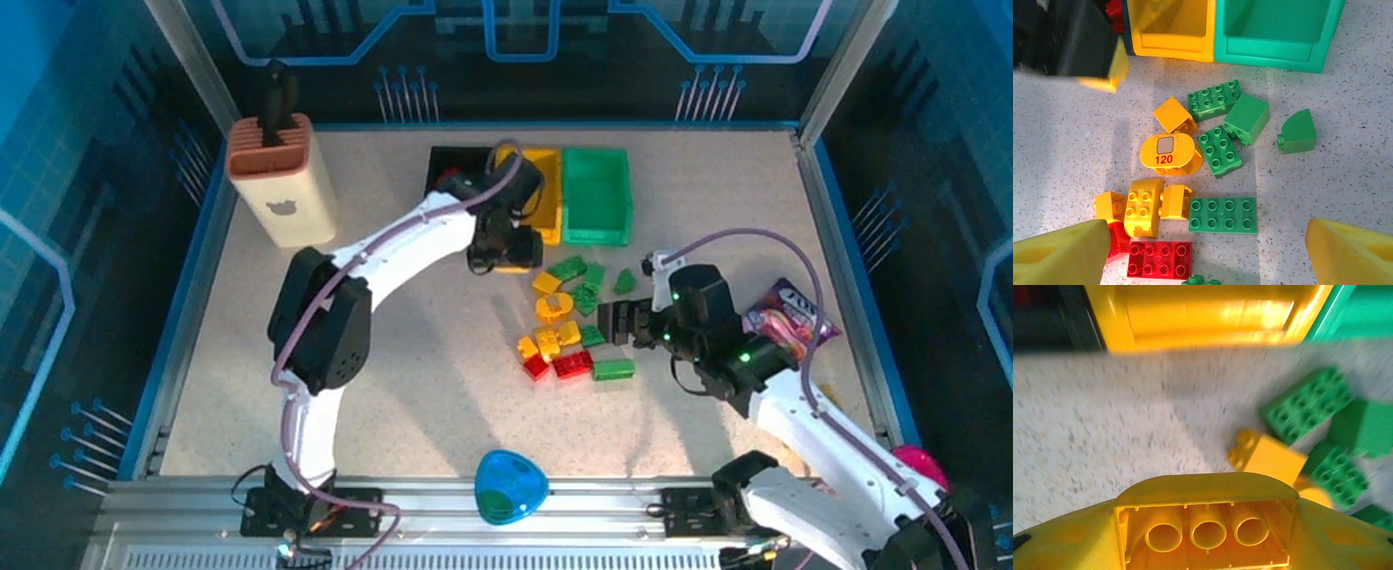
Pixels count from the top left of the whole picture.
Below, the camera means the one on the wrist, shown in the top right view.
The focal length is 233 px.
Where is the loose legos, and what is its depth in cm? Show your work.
Position in the image: (1217, 151)
Edge pixels: (1209, 130), (1230, 172)
Apparent size = sqrt((1230 - 1209)^2 + (172 - 130)^2) = 47 px
Real size: about 5.0 cm
Distance from the camera = focal length * real size / apparent size = 233 * 5.0 / 47 = 24.8 cm
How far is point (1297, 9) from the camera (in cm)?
31.0
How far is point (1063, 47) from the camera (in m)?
0.152
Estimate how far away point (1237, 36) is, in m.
0.301
